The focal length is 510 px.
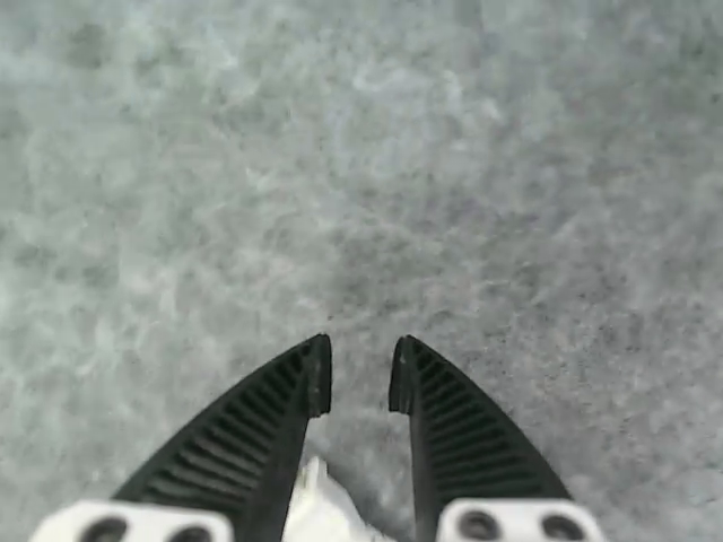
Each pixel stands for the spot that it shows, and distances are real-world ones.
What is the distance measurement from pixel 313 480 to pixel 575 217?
0.097 meters

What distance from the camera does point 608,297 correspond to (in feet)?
0.446

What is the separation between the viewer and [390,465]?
0.148m

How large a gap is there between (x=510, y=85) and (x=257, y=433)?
3.66 inches

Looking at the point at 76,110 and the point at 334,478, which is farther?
the point at 334,478

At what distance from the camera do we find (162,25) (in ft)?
0.359

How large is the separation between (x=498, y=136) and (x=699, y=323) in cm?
7.8

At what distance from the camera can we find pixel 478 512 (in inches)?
2.87

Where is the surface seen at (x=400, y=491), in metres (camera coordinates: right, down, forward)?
(0.008, 0.065, 0.151)

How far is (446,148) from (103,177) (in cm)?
8.0

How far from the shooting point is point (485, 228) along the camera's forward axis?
12.8 centimetres

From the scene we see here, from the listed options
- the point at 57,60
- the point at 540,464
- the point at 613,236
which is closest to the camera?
the point at 540,464

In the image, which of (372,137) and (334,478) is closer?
(372,137)

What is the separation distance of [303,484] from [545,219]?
0.096 m

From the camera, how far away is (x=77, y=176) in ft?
0.386

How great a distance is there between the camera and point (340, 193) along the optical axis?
0.403ft

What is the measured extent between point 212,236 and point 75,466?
78mm

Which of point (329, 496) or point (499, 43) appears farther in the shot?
point (329, 496)

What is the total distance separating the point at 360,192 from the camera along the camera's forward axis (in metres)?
0.123

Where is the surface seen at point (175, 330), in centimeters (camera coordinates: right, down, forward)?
(-5.0, 1.5, 13.1)

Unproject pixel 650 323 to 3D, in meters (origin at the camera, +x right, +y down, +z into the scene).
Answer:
(0.076, 0.014, 0.139)

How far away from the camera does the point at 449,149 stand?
0.121 metres

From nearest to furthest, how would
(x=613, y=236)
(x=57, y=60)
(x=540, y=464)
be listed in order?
(x=540, y=464), (x=57, y=60), (x=613, y=236)
